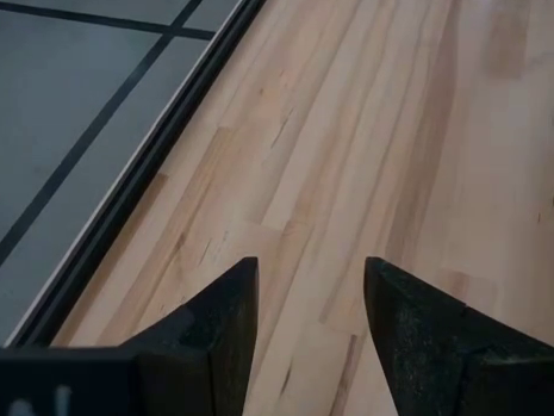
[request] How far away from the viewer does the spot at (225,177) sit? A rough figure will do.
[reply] 40 centimetres
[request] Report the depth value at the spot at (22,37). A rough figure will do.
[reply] 215 centimetres
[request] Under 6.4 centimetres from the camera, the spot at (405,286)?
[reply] no
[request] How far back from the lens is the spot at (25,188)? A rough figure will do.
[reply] 156 centimetres
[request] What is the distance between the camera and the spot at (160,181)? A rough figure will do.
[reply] 41 centimetres
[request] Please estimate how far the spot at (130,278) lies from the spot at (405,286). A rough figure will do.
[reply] 32 centimetres
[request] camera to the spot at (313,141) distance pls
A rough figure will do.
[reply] 41 centimetres
